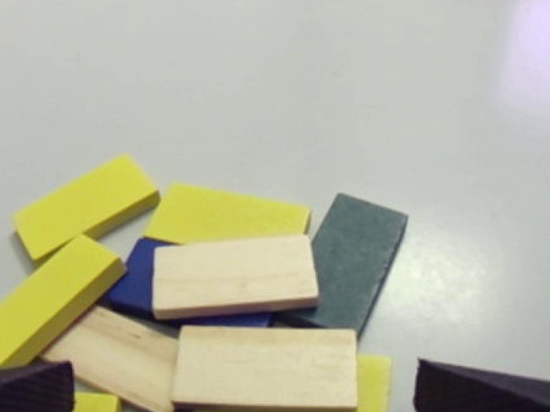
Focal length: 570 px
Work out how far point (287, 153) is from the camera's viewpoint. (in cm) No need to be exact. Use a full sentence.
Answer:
Point (287, 153) has a depth from the camera of 18 centimeters.
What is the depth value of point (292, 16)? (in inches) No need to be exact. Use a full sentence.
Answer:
The depth of point (292, 16) is 9 inches.
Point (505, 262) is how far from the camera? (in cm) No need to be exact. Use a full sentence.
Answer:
The estimated depth of point (505, 262) from the camera is 15 centimeters.
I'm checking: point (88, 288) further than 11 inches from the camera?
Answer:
No.
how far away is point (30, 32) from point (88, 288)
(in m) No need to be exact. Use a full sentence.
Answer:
Measured in 3D, the distance from point (88, 288) to point (30, 32) is 0.17 meters.
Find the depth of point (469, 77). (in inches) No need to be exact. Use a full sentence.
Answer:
In camera coordinates, point (469, 77) has a depth of 8 inches.
